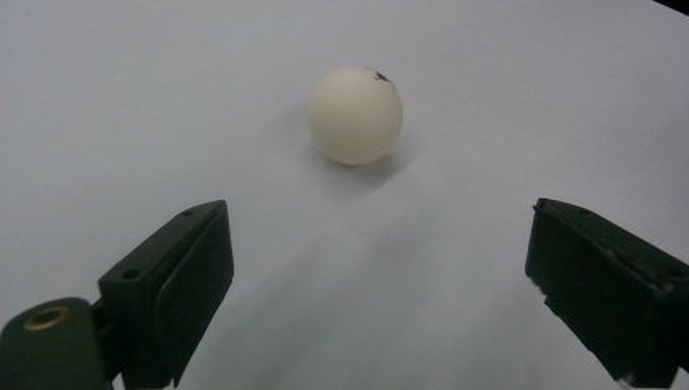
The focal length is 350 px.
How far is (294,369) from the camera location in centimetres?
10.7

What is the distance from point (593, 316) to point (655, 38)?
294 mm

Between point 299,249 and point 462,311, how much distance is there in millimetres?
62

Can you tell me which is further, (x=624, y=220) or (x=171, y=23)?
(x=171, y=23)

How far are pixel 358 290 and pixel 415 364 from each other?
30 millimetres

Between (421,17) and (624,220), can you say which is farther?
(421,17)

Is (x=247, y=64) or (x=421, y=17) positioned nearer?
(x=247, y=64)

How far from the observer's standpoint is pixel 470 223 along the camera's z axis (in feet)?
0.47

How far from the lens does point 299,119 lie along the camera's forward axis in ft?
0.56

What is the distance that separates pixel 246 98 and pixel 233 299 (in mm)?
101

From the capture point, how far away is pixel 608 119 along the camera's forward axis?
195 mm

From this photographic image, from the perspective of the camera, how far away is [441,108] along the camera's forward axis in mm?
185

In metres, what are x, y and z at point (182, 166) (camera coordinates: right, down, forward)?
(-0.067, -0.012, 0.146)

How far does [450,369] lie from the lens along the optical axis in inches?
4.39

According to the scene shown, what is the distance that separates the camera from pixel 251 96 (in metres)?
0.17

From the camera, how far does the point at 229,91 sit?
17.6 centimetres

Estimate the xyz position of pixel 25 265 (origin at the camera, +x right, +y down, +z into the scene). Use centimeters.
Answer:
(-10.6, 2.4, 11.6)

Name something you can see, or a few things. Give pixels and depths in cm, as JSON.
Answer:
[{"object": "ball", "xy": [355, 114], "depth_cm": 13.0}]
